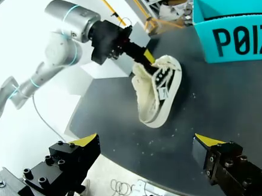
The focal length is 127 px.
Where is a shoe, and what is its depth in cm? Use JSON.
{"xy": [155, 91], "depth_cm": 34.0}
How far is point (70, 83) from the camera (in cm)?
146.3
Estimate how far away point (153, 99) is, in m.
0.392
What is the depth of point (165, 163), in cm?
28.8
